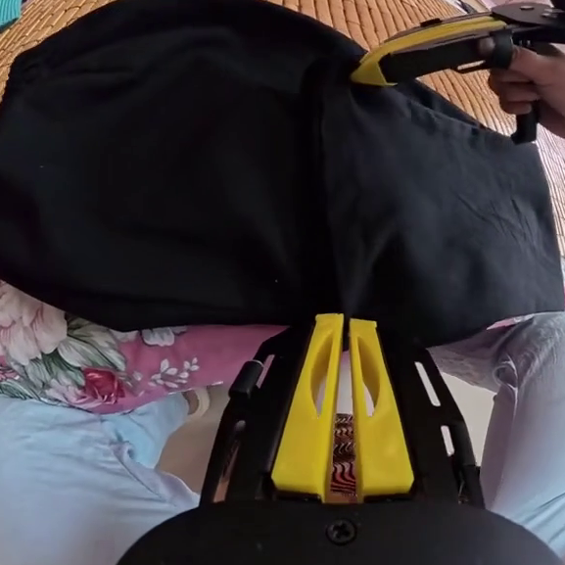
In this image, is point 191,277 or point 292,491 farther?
point 191,277

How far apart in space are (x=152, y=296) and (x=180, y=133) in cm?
11.1

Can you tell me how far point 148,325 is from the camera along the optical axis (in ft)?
0.55

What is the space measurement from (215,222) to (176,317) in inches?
2.50

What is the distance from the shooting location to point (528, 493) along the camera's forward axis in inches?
5.78

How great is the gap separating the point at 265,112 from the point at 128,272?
5.85 inches

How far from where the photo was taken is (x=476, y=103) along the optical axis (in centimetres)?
36.2

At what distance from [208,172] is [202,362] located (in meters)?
0.13

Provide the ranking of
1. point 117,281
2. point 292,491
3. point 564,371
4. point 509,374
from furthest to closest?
point 509,374
point 564,371
point 117,281
point 292,491

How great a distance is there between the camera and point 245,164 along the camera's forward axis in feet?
0.60

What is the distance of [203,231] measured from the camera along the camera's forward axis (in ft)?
0.57

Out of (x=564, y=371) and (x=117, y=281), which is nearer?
(x=117, y=281)

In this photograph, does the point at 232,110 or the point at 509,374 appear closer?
the point at 232,110

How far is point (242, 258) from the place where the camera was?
0.18 metres

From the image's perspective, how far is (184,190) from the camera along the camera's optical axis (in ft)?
0.57

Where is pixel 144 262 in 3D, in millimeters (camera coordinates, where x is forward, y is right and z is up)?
(163, -86, 13)

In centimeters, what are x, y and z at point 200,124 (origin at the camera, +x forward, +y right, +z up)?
(18.1, -6.4, 11.2)

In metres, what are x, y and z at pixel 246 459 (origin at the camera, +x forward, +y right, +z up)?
(0.063, -0.012, -0.045)

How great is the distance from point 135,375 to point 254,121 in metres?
0.20

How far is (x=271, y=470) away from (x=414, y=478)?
0.04m

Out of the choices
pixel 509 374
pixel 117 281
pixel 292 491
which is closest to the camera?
pixel 292 491

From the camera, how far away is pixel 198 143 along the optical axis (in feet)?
0.59

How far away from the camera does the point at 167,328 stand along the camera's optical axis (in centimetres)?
18.1
